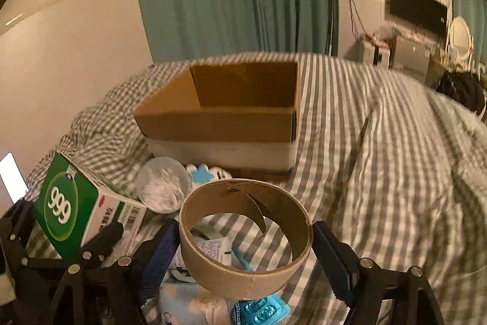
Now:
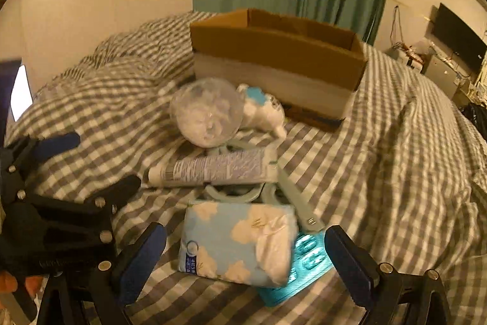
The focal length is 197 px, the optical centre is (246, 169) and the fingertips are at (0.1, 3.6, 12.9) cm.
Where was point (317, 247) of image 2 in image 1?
[268, 303]
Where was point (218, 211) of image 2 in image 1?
[178, 292]
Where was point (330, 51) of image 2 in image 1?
[261, 114]
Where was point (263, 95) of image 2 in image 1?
[209, 171]
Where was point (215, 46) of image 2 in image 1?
[159, 132]
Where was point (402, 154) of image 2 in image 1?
[362, 184]
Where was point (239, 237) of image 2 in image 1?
[194, 309]
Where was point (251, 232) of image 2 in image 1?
[201, 306]
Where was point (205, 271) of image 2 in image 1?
out of view
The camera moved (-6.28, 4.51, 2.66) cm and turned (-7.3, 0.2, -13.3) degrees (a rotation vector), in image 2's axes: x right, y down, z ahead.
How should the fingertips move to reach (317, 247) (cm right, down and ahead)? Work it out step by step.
Match in image 1: (268, 303)
Lens distortion: too large to triangulate
Depth ≈ 13.1 cm
Right of the camera ≈ 5.3 cm
Down from the camera ≈ 5.9 cm
Offset = (right, down, depth) − fingertips = (5.3, 5.9, 13.1) − (0.1, 3.6, 12.9) = (5.2, 2.3, 0.2) cm
If I closed now, would that point be between the fingertips? no
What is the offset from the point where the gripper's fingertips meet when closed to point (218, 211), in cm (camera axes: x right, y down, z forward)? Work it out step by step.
Match in image 1: (178, 292)
Lens distortion: too large to triangulate
Depth ≈ 12.4 cm
Right of the camera ≈ -1.8 cm
Down from the camera ≈ 2.8 cm
Offset = (right, down, depth) − fingertips = (-1.8, 2.8, 12.4) − (0.1, 3.6, 12.9) = (-1.9, -0.8, -0.5) cm
If I closed now, would that point be between the fingertips? yes
